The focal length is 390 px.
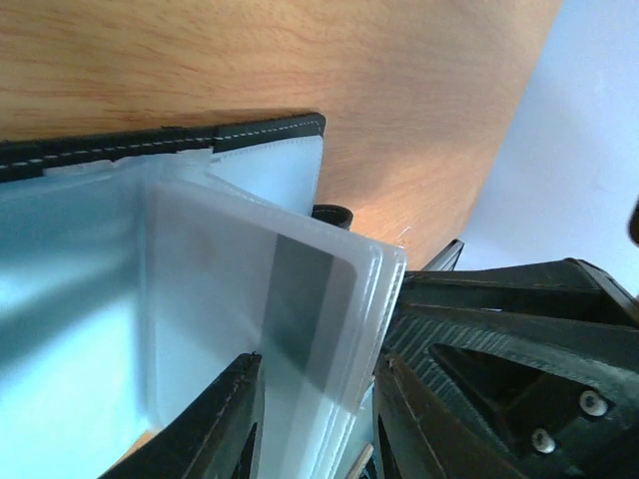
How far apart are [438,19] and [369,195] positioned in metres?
0.10

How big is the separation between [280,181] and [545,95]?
1.979ft

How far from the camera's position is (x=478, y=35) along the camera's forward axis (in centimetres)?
27.8

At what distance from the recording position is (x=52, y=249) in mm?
79

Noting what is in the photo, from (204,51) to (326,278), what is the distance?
0.208ft

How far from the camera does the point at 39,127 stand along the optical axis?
7.3cm

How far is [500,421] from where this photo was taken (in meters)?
0.13

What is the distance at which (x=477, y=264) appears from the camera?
0.72 metres

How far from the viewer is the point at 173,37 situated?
0.286ft

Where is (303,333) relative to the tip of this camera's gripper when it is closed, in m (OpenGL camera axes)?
(-0.004, 0.012, 0.006)

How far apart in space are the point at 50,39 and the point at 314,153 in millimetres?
94

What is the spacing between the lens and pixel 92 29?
0.240 feet

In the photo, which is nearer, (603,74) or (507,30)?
(507,30)

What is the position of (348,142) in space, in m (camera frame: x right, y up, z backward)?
(0.015, 0.043, -0.180)

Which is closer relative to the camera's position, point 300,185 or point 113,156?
point 113,156

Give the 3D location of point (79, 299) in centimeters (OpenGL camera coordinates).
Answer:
(-5.4, -1.5, -8.9)

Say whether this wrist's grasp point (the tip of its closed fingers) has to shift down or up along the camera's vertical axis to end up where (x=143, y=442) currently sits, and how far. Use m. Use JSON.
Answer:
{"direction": "down", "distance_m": 0.037}

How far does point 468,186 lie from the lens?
516mm

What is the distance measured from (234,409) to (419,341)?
70mm

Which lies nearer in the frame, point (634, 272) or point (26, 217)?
point (26, 217)

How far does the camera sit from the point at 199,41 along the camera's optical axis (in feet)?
0.31

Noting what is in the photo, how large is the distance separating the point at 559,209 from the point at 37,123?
699mm

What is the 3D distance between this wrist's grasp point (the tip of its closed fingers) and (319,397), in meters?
0.005

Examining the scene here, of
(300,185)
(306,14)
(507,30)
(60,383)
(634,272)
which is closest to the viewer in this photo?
(60,383)

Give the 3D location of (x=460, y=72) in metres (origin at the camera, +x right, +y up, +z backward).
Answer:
(0.103, 0.118, -0.278)

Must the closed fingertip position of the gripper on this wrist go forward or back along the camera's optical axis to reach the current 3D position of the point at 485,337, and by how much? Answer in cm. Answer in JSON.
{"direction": "forward", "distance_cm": 2.0}

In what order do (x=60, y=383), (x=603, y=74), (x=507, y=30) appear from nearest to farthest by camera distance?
(x=60, y=383) < (x=507, y=30) < (x=603, y=74)
